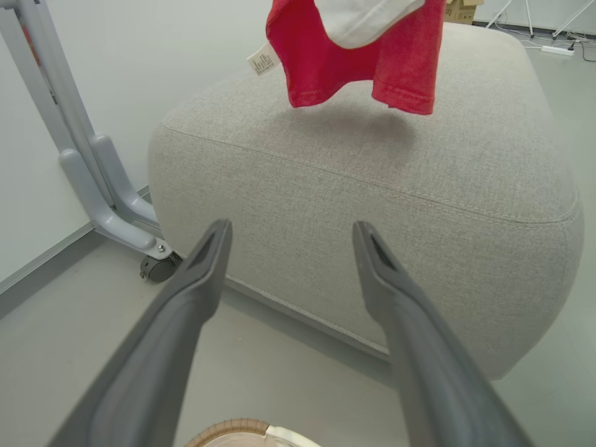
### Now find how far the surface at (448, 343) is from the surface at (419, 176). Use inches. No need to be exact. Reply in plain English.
A string stretched from the surface at (419, 176) to the surface at (448, 343) would measure 10 inches.

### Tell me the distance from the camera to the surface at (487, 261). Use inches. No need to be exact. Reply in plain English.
The surface at (487, 261) sits 11 inches from the camera.

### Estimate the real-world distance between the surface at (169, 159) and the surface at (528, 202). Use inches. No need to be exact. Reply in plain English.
The distance from the surface at (169, 159) to the surface at (528, 202) is 16 inches.

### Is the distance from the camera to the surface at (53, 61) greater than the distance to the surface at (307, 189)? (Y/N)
Y

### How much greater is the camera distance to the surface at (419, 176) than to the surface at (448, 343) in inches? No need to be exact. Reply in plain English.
The depth gap between the surface at (448, 343) and the farther surface at (419, 176) is 9 inches.

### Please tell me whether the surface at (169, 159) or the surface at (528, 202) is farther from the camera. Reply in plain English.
Comparing the surface at (528, 202) and the surface at (169, 159), the more distant object is the surface at (169, 159).

